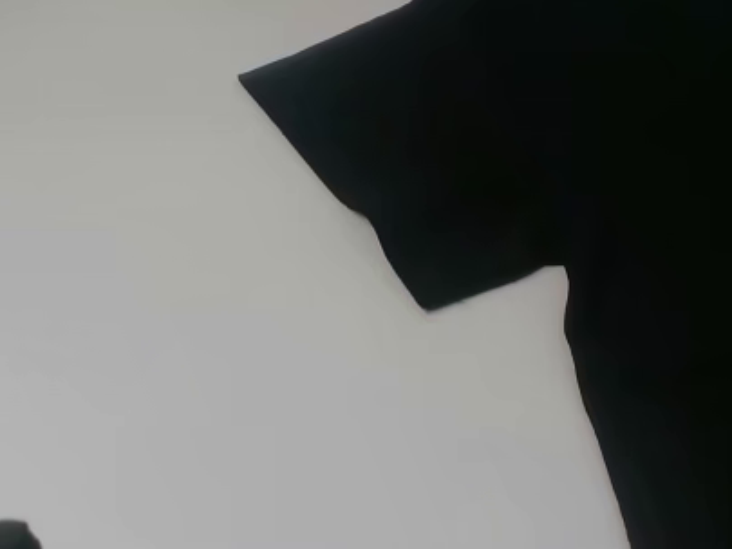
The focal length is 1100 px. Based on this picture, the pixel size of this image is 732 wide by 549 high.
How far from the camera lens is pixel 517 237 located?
0.51m

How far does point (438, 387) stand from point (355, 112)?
168 millimetres

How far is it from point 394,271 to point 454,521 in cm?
12.3

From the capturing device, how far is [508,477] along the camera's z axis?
430 mm

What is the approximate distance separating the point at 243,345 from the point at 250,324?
0.01 meters

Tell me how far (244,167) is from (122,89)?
8.7cm

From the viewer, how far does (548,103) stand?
56.2 cm

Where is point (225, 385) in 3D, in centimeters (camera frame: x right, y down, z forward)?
(-5.8, 4.6, 45.4)

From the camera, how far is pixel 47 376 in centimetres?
45.5

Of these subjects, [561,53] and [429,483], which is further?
[561,53]

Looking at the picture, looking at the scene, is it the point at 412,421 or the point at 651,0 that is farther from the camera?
the point at 651,0

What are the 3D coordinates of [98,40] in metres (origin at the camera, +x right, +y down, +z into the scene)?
(-0.144, -0.126, 0.593)

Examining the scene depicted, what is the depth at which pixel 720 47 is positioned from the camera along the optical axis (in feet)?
1.94

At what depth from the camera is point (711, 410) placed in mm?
449

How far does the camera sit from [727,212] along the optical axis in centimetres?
51.6

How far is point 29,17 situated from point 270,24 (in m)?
0.13

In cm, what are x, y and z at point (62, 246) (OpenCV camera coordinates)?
(-13.9, -1.3, 50.1)

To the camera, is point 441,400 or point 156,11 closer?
point 441,400

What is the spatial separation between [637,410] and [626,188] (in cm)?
12.3

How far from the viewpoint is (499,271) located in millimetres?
494

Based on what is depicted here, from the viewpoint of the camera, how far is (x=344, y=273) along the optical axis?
49.3 centimetres
